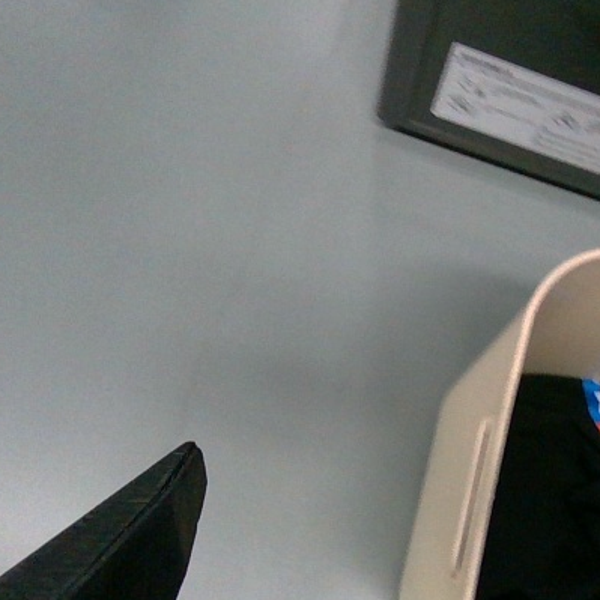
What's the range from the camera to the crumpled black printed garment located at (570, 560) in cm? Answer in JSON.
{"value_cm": 41.2}
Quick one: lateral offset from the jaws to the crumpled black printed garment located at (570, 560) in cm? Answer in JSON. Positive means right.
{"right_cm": 11.5}
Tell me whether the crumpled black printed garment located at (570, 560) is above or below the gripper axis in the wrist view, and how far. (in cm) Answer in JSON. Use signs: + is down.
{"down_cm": 26.0}
